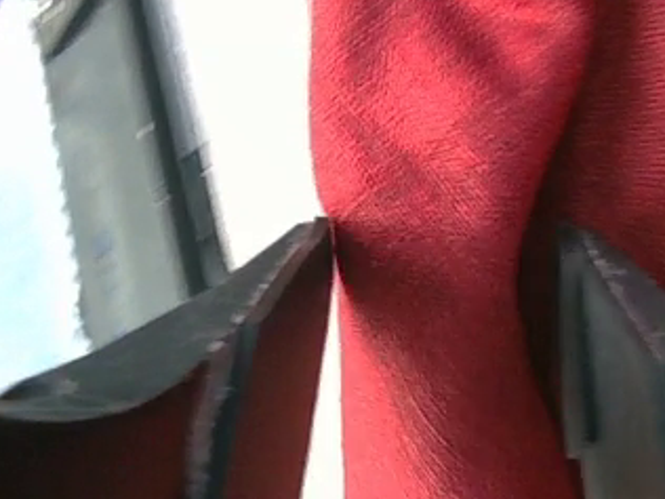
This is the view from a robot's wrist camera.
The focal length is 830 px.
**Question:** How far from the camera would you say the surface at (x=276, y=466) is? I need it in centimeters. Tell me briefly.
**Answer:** Close to 11.3 cm.

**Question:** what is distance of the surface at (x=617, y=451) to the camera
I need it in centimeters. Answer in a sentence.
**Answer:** I'd estimate 9.8 cm.

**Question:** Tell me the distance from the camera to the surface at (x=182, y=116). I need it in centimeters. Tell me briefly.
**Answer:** Depth: 31.0 cm.

